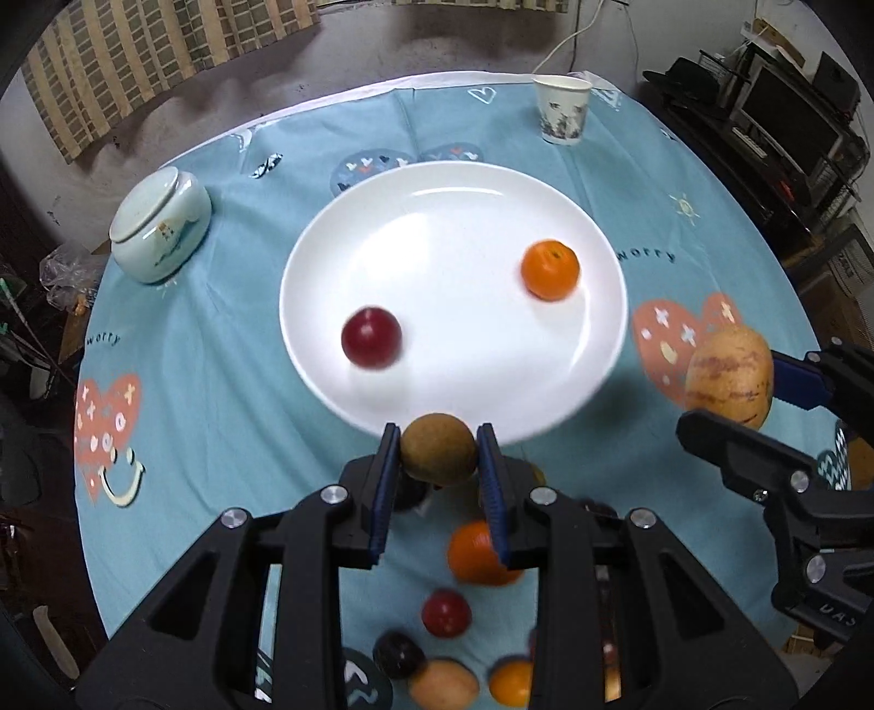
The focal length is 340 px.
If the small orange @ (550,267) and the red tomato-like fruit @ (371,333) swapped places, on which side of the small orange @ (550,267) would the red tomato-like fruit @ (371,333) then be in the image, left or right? right
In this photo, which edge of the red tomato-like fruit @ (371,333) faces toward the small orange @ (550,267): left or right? right
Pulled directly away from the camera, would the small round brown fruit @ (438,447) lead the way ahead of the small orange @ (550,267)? no
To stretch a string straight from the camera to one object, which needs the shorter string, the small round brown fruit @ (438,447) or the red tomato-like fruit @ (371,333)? the small round brown fruit
